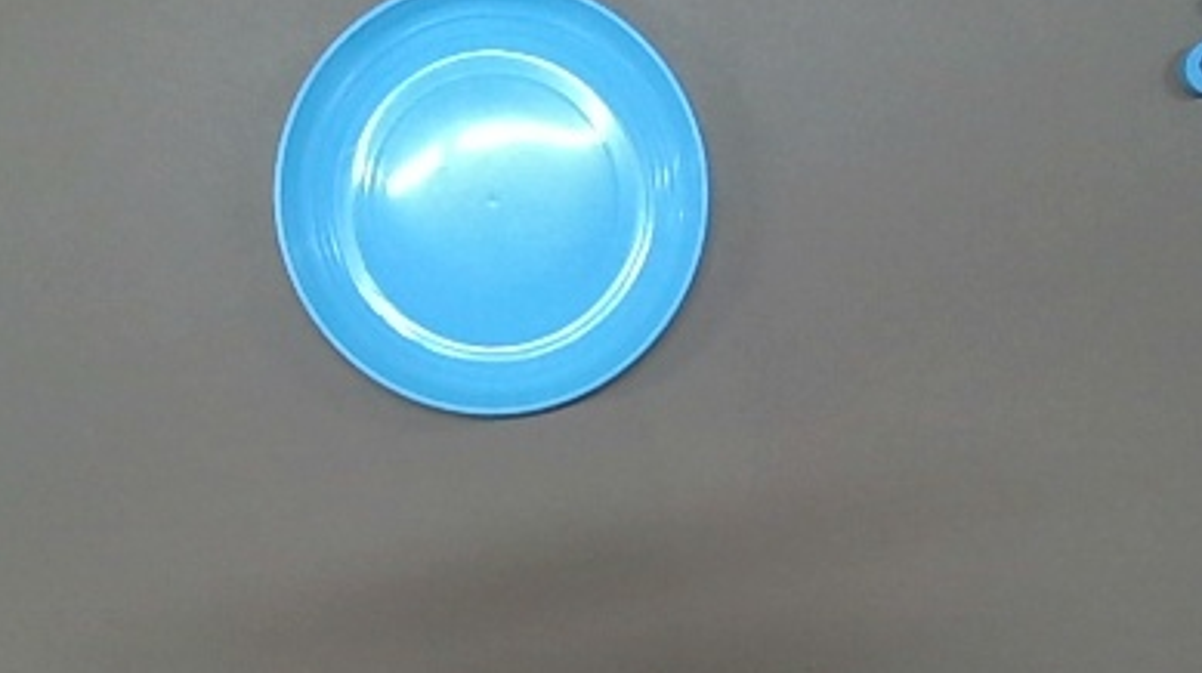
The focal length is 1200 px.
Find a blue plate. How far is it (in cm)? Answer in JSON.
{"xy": [495, 189], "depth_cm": 56.0}
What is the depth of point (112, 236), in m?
0.569
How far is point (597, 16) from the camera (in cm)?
53.6
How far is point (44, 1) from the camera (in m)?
0.557
